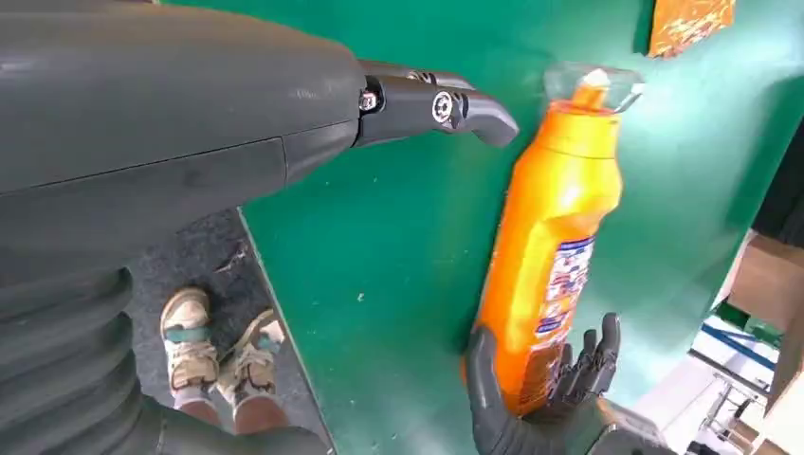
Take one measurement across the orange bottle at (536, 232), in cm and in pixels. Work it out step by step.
True size ≈ 7.0 cm
Endpoints: (500, 223), (592, 248)
Size in the image = √((592 − 500)² + (248 − 223)²) = 95 px
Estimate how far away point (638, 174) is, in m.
0.411
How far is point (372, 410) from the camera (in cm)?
35.5
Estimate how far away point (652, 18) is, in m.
0.315
